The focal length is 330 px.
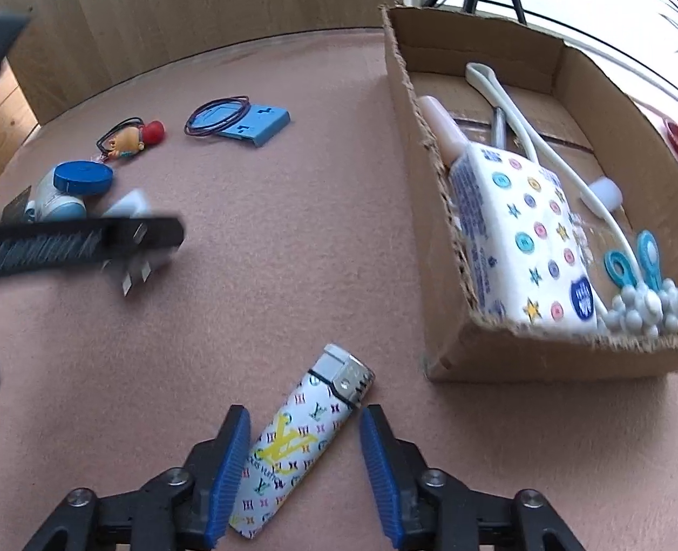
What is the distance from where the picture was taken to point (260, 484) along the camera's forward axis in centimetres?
10.0

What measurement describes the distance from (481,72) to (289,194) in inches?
7.63

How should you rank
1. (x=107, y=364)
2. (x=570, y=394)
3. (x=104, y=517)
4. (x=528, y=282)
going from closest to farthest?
(x=104, y=517), (x=528, y=282), (x=570, y=394), (x=107, y=364)

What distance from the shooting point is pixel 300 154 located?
198 millimetres

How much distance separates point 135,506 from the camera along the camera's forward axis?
0.056 metres

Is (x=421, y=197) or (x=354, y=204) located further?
(x=354, y=204)

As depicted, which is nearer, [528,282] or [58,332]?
[528,282]

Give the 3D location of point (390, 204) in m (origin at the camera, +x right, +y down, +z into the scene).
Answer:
(0.027, -0.038, 0.172)

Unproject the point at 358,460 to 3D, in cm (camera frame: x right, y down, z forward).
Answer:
(0.9, 7.0, 11.3)

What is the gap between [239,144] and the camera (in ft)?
0.687

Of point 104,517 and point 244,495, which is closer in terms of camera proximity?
point 104,517

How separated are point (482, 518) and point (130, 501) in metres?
0.090

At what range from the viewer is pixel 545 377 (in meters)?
0.110

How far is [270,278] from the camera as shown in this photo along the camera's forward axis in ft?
0.507

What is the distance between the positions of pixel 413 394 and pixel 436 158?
88 millimetres

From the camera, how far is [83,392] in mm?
131

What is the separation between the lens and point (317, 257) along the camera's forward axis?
159 mm

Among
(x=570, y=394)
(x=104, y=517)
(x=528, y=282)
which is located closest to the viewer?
(x=104, y=517)

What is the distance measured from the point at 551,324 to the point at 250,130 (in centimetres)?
20.3

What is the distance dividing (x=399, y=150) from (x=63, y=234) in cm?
18.0

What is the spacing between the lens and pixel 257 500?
97mm

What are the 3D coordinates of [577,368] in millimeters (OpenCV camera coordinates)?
(86, 28, 93)

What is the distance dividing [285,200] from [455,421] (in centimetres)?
13.8
